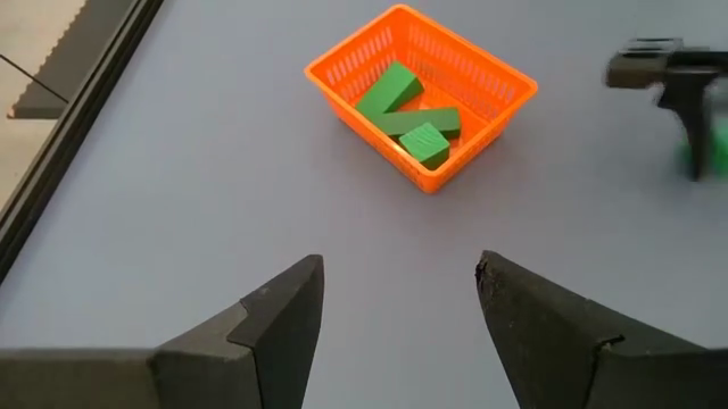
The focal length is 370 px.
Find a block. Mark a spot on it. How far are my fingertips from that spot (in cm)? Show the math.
Where the fingertips would meet: pixel (401, 272), depth ≈ 11.0 cm
Block: pixel (398, 86), depth ≈ 33.1 cm
Ahead = object depth - fingertip depth = 33.1 - 11.0 = 22.1 cm
Right of the fingertips ≈ 1.8 cm
Down from the fingertips ≈ -12.8 cm
Distance = √(ahead² + right² + down²) = √(22.1² + 1.8² + (-12.8)²) = 25.6 cm
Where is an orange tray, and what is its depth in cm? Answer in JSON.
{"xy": [471, 81], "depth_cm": 30.9}
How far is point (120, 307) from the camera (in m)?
0.298
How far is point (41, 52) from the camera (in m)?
1.867
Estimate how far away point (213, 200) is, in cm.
33.2
